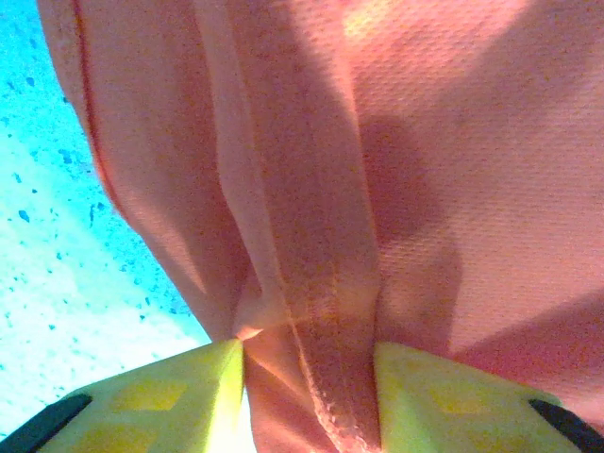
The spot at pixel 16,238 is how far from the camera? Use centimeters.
Depth: 11.7 cm.
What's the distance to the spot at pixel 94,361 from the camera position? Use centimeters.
12.7 cm from the camera.
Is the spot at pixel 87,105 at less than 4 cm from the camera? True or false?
False.
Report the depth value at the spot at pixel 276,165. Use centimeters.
It's 7.7 cm away.
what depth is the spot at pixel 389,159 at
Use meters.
It's 0.082 m away.
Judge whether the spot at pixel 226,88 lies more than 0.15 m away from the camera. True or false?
False.
